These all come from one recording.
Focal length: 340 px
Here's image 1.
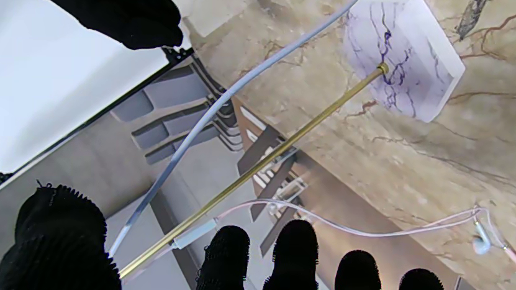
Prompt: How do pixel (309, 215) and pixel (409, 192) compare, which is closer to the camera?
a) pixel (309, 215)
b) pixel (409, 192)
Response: b)

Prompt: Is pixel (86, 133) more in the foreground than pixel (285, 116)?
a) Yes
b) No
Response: b)

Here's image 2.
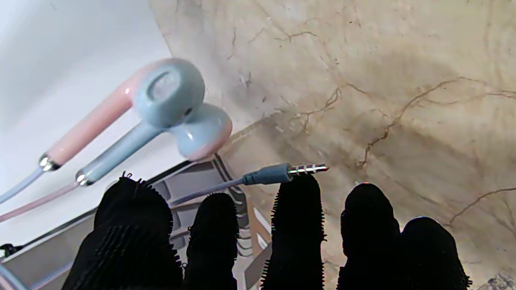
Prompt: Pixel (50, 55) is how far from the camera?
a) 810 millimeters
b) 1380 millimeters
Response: b)

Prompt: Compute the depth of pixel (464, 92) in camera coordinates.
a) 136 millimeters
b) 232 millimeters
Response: a)

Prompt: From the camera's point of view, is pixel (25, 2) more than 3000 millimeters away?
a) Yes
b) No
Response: b)

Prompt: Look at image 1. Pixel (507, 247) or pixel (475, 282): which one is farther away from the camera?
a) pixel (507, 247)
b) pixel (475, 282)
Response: b)

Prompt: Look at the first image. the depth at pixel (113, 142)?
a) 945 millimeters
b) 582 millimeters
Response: a)

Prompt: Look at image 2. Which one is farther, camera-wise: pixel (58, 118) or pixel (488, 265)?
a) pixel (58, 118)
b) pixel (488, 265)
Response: a)

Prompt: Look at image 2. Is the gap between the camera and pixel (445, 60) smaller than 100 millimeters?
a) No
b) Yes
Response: a)

